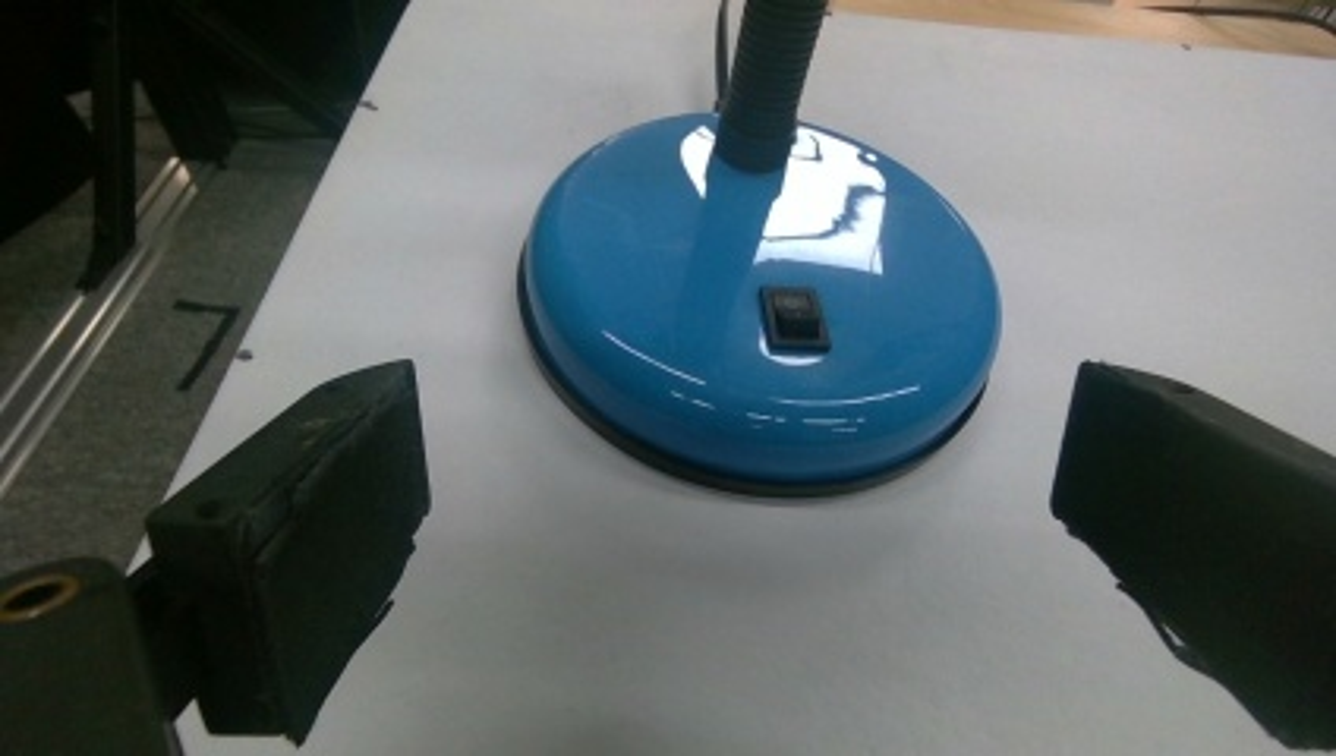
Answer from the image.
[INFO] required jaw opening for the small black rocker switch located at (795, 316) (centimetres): 1.5
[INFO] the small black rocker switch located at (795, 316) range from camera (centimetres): 17.3
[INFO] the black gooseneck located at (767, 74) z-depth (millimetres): 193
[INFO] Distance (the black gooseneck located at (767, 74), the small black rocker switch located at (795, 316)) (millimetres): 74
